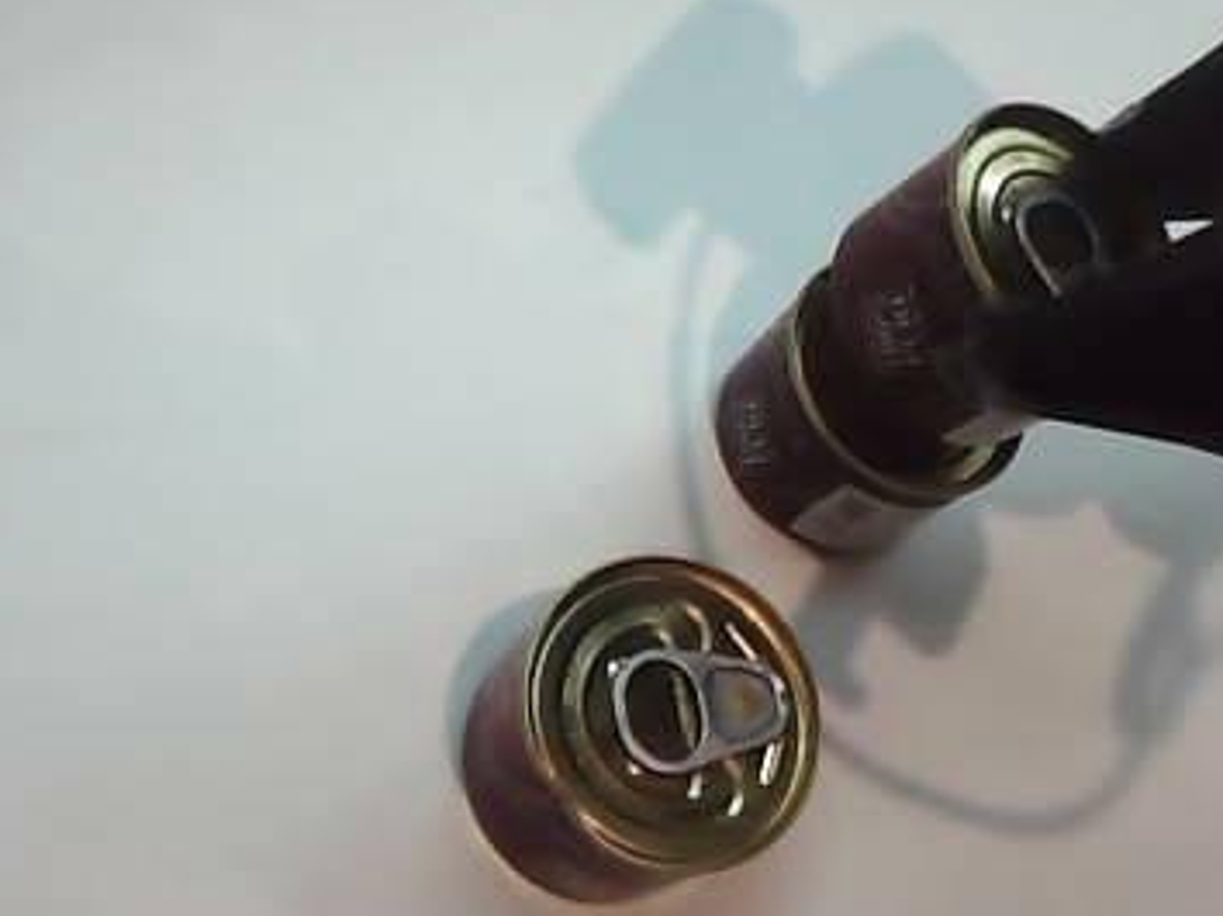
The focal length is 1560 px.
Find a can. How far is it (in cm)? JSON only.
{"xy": [644, 731], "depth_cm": 25.6}
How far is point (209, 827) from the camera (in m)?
0.258
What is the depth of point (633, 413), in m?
0.324
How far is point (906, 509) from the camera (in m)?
0.300
